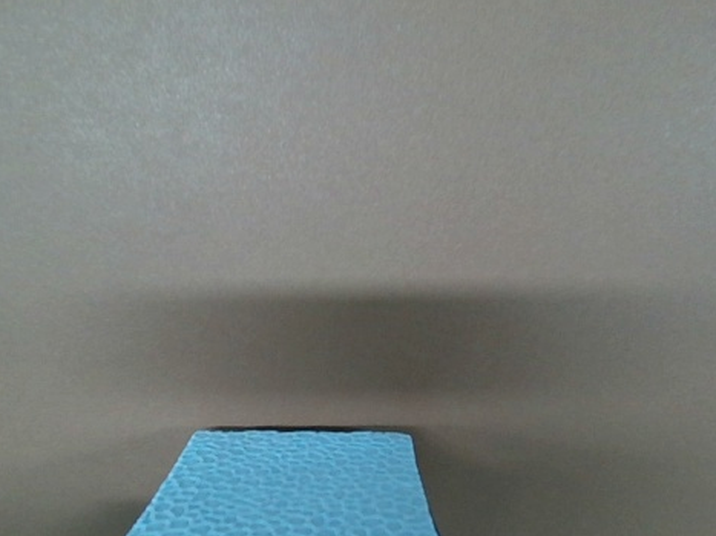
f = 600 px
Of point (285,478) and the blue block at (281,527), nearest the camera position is the blue block at (281,527).
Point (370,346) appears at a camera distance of 16.3 cm.
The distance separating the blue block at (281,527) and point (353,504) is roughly 1.8 cm.
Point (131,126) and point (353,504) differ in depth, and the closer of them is point (353,504).
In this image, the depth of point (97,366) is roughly 15.9 cm.
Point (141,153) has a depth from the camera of 15.4 cm.
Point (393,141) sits 15.6 cm from the camera.
